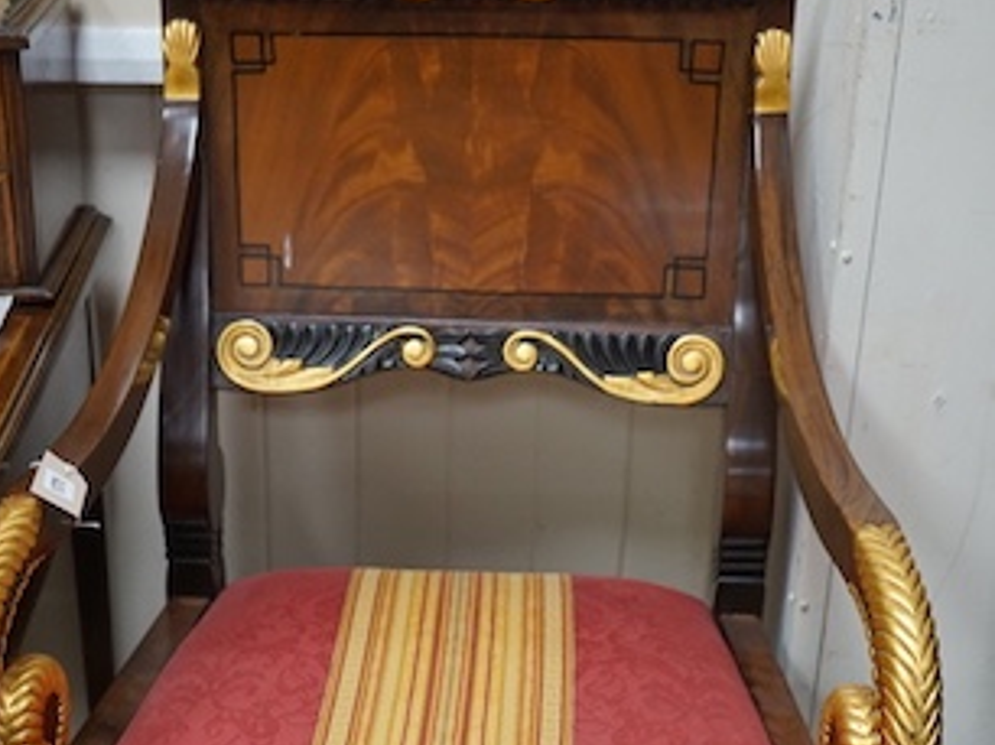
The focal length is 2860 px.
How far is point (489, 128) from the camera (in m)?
2.344
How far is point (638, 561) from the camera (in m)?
2.800
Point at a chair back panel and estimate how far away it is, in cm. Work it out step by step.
Pixel: (473, 138)
Opposite edges: (206, 112), (739, 157)
Apparent size = sqrt((739 - 206)^2 + (157 - 112)^2) = 535 px
Real size ≈ 43.9 cm
Depth = focal length * real size / apparent size = 2860 * 43.9 / 535 = 234.7 cm
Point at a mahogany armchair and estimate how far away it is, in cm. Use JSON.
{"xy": [453, 704], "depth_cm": 220.5}
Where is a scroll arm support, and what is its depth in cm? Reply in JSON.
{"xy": [860, 551], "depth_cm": 203.3}
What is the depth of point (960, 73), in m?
2.268
